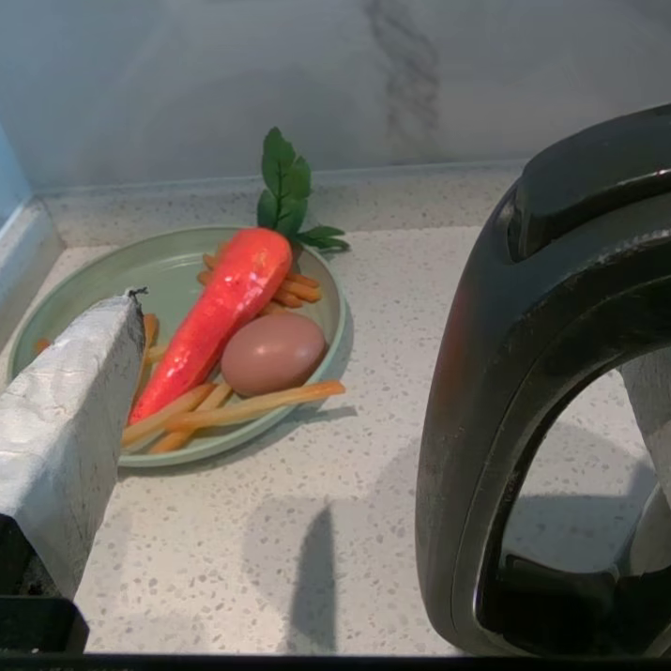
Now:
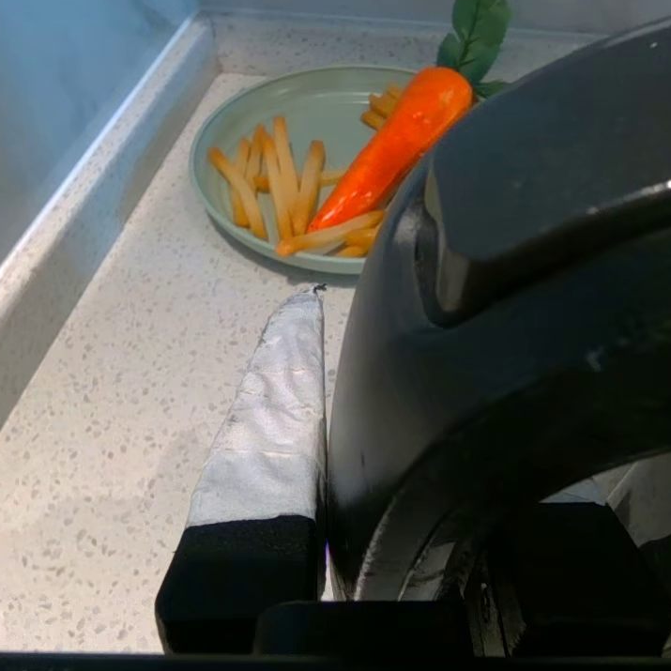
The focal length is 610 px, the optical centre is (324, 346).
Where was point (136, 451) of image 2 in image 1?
out of view
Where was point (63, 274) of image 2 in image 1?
out of view
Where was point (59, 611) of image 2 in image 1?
out of view
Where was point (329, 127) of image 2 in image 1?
[164, 294]
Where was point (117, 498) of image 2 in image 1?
out of view
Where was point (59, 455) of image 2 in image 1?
out of view
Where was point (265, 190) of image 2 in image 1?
hidden
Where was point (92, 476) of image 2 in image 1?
out of view
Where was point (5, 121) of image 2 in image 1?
out of view
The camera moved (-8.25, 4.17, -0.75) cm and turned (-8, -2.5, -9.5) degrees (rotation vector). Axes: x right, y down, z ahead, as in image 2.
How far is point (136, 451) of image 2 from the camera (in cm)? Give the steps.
Match in image 1: out of view, so can't triangulate
Depth ≈ 27.2 cm
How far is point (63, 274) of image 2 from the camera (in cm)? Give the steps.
Match in image 1: out of view, so can't triangulate
Depth ≈ 31.3 cm
